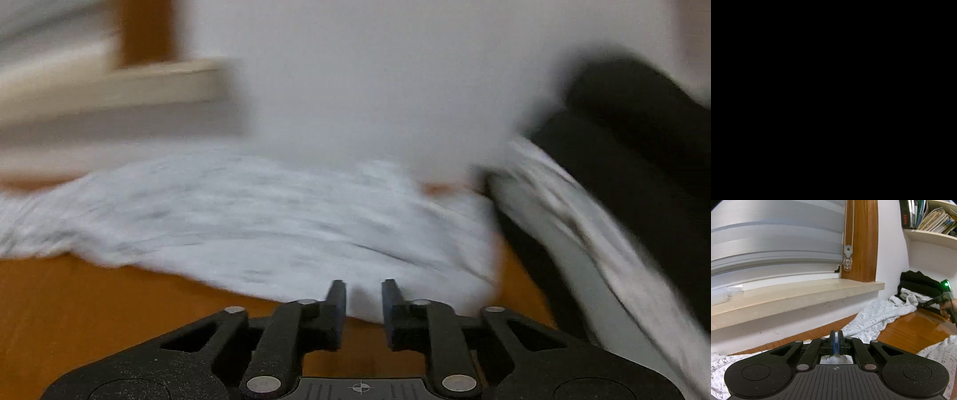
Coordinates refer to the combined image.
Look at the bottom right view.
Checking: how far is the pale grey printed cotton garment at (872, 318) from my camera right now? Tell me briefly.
35.3cm, roughly.

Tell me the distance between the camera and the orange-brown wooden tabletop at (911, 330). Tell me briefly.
About 29.6cm from the camera.

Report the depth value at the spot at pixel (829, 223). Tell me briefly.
Its depth is about 30.5cm.

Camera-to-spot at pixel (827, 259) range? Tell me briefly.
34.6cm.

